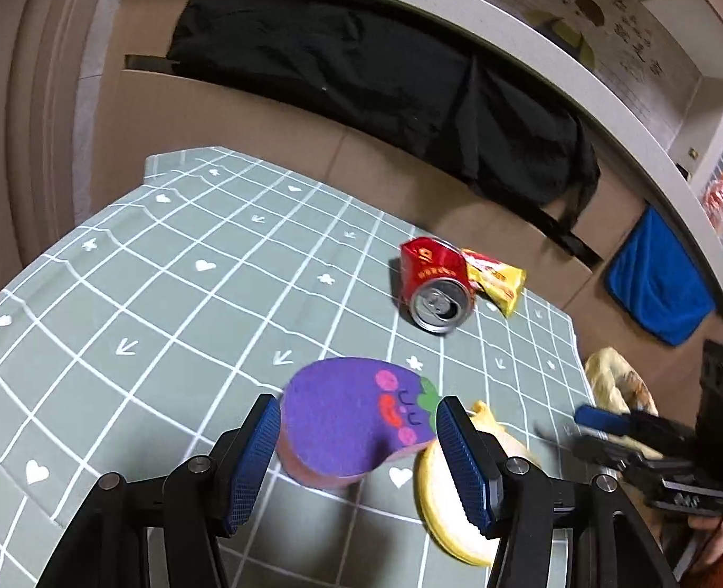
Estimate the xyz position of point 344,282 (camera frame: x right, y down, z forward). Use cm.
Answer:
(-1.5, -1.0, 29.1)

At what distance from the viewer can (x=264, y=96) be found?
1.251 feet

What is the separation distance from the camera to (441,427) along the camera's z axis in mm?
105

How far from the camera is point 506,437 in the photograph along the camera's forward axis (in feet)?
0.680

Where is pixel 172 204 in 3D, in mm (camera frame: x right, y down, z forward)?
(-184, -91, 272)

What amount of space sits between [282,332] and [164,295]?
89 mm

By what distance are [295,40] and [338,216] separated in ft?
0.813

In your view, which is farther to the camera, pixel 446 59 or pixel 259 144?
pixel 259 144

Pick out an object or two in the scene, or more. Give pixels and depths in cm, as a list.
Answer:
- purple sponge [351,423]: 15.3 cm

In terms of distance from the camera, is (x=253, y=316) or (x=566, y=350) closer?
(x=253, y=316)

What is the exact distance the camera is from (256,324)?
215mm

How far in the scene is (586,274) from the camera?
0.438m

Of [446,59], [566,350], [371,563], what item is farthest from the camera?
[566,350]

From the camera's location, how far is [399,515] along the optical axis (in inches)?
5.97

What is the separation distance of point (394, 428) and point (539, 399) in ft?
0.685

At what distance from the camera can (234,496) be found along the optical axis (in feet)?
0.208

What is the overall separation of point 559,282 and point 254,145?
0.516 m

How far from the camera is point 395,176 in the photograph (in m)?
0.422
